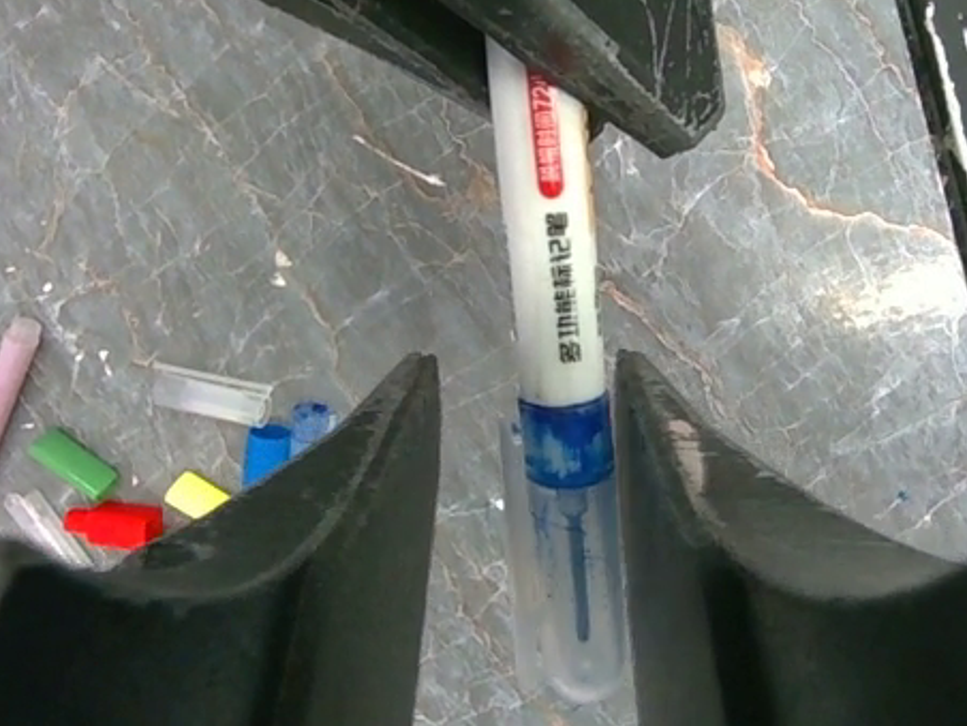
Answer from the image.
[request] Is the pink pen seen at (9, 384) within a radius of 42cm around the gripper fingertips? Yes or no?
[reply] yes
